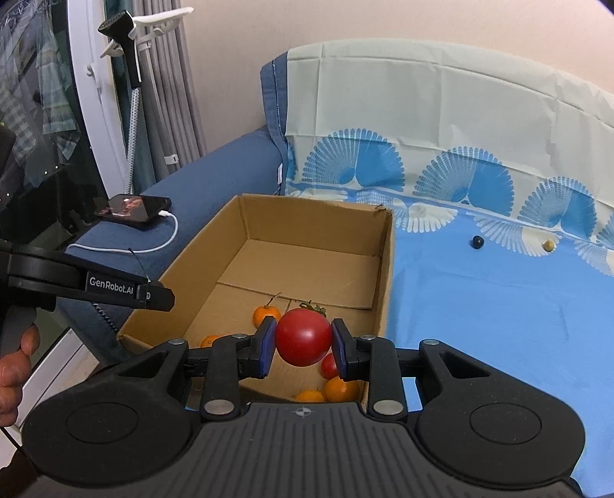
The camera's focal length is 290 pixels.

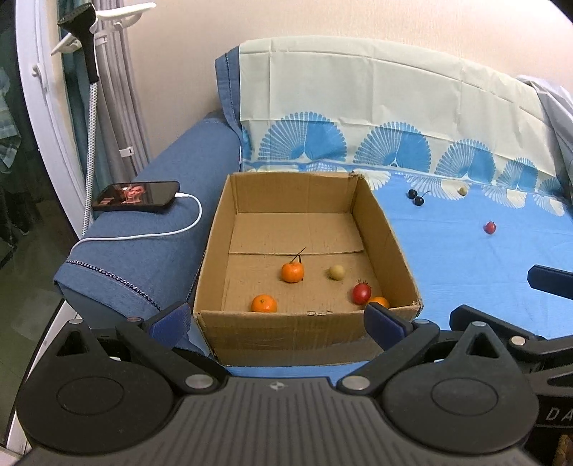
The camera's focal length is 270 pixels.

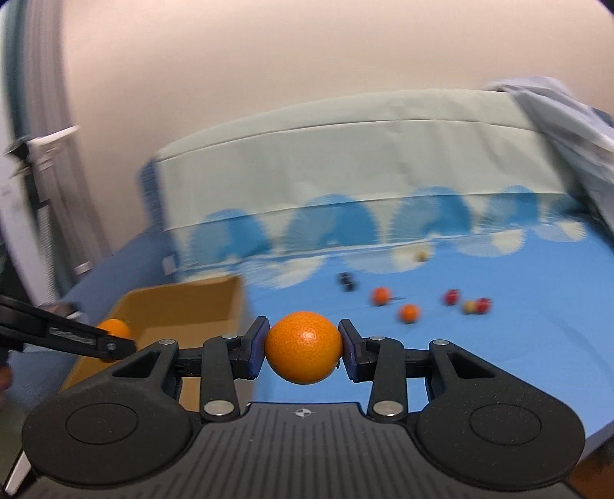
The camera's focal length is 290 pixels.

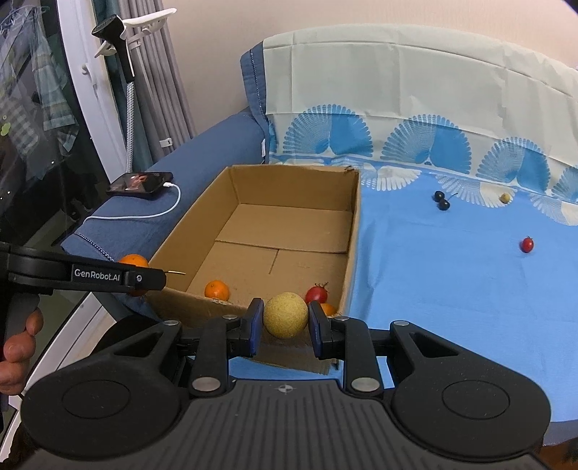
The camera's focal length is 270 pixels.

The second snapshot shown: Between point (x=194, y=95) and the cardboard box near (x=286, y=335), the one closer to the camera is the cardboard box near (x=286, y=335).
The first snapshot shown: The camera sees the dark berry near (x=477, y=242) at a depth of 0.537 meters.
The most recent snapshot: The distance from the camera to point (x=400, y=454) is 0.034 meters.
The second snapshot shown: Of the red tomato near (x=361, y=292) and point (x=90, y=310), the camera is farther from the red tomato near (x=361, y=292).
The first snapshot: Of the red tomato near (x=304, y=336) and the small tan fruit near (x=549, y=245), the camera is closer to the red tomato.
